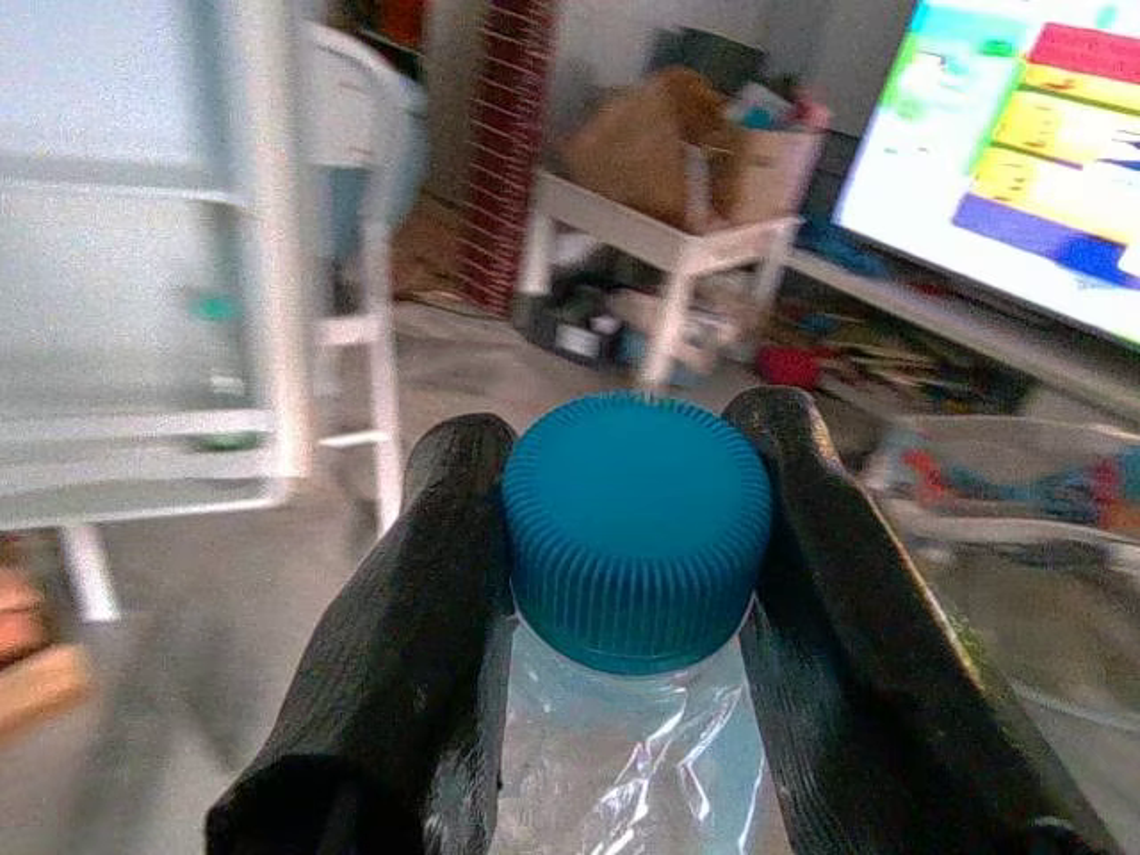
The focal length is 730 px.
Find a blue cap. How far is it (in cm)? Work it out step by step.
Position in the image: (635, 494)
Edges: (609, 671), (654, 399)
Span in pixels = sqrt((654 - 609)^2 + (671 - 399)^2) = 276 px
Real span: about 3.2 cm
Depth = focal length * real span / span in pixels = 730 * 3.2 / 276 = 8.5 cm
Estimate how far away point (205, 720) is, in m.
0.855
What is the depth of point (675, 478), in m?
0.079
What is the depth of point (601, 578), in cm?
7.1
